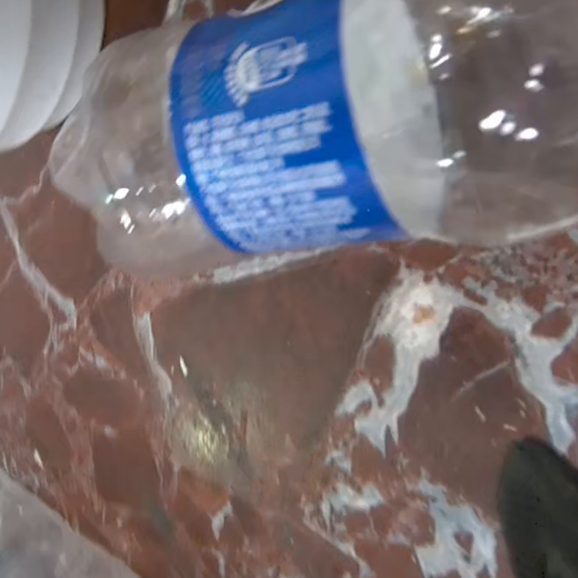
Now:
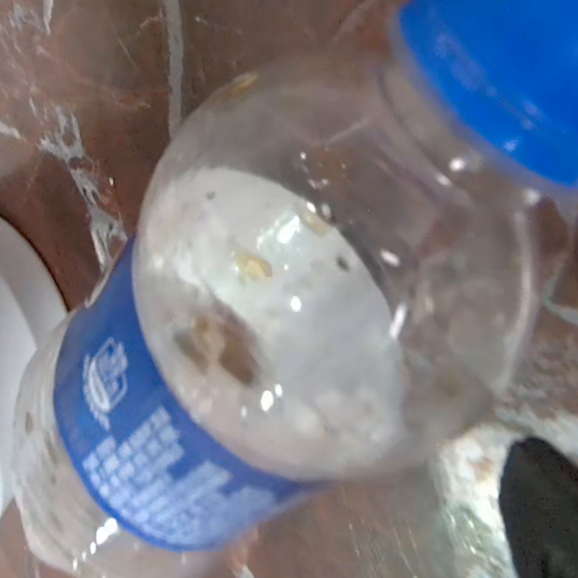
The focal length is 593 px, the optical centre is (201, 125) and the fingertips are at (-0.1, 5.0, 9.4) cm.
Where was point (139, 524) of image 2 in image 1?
[206, 193]
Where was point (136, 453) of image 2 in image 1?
[262, 132]
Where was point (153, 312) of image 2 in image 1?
[364, 35]
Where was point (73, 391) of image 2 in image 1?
[207, 68]
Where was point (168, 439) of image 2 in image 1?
[310, 131]
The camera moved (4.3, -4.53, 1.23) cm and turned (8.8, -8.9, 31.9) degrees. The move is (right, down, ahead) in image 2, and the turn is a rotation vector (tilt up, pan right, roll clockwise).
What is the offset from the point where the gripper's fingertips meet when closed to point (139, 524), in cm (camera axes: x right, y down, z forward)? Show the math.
Match in image 1: (206, 193)
Lens distortion: small
Without the rotation = (206, 193) rotated by (-8.8, 8.9, -31.9) degrees = (359, 246)
Disparity in y = 246 - 524 = -278 px
Pixels from centre = 246 - 125 = 121 px
Depth = (focal length × move down - pixels from centre × move ahead) / disparity = (593 × (-4.53) - 121 × 1.23) / (-278) = (-2686.29 - 148.83) / (-278) = -2835.12 / (-278) = 10.2 cm
Right of the camera ≈ -1.1 cm
Down from the camera ≈ 6.4 cm
Offset = (right, down, depth) - fingertips = (-1.1, 6.4, 10.2) - (-0.1, 5.0, 9.4) = (-1.0, 1.4, 0.8) cm
Between the fingers? maybe
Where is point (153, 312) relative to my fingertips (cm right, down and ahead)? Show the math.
Match in image 1: (364, 35)
Lens distortion: small
Without the rotation = (364, 35) rotated by (-8.8, 8.9, -31.9) degrees = (408, 21)
Disparity in y = 21 - 312 = -291 px
Pixels from centre = 21 - 125 = -104 px
Depth = (focal length × move down - pixels from centre × move ahead) / disparity = (593 × (-4.53) - (-104) × 1.23) / (-291) = (-2686.29 - (-127.92)) / (-291) = -2558.37 / (-291) = 8.8 cm
Right of the camera ≈ -0.7 cm
Down from the camera ≈ 2.6 cm
Offset = (right, down, depth) - fingertips = (-0.7, 2.6, 8.8) - (-0.1, 5.0, 9.4) = (-0.6, -2.4, -0.6) cm
Between the fingers? no
